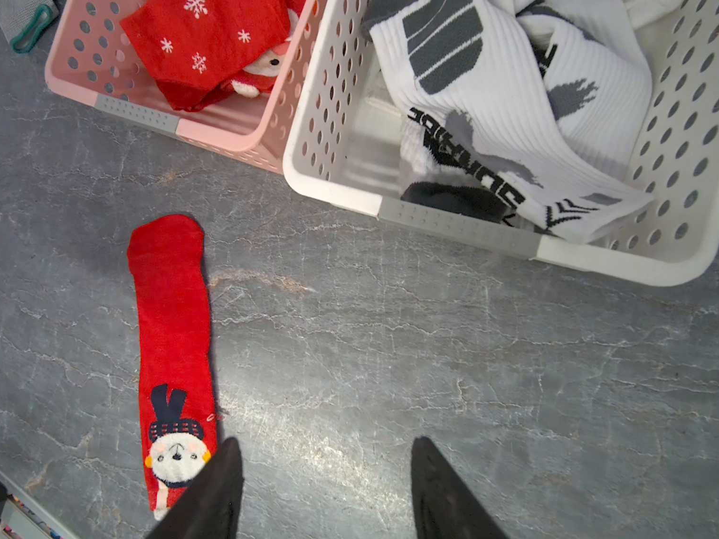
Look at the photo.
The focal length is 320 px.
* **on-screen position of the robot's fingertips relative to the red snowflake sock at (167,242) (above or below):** below
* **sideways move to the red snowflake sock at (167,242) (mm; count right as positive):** -153
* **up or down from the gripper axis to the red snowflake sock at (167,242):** down
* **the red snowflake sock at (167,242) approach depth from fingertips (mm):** 226
